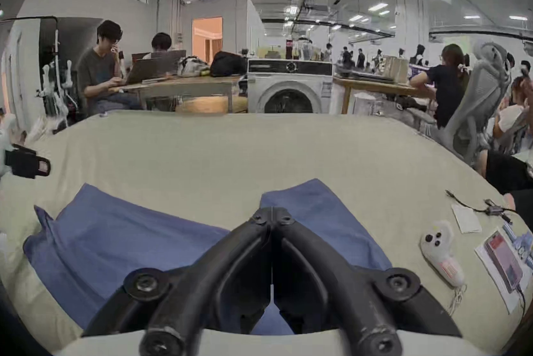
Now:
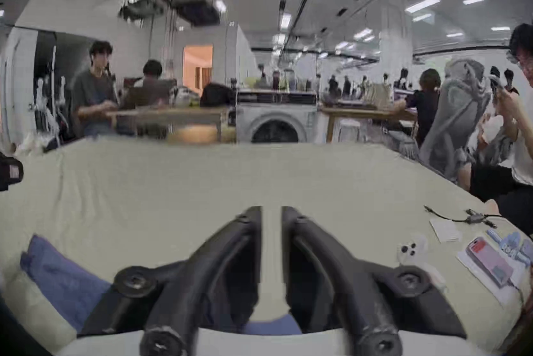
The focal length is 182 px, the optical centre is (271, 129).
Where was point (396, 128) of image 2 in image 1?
[412, 105]
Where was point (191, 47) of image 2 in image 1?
[199, 20]
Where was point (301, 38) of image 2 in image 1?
[314, 10]
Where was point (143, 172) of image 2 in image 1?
[150, 148]
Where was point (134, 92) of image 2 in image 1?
[143, 65]
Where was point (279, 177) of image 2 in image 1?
[295, 151]
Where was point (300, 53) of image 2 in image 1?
[313, 24]
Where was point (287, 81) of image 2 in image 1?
[301, 50]
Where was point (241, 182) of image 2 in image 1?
[254, 156]
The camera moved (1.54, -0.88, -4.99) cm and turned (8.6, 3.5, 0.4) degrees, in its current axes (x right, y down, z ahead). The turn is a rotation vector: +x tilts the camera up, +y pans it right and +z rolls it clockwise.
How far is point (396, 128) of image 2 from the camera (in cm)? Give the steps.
Same point in image 1: (412, 105)
Lens distortion: too large to triangulate
Estimated depth ≈ 337.8 cm
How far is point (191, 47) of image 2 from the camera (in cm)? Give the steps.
Same point in image 1: (199, 20)
Lens distortion: too large to triangulate
Estimated depth ≈ 555.2 cm
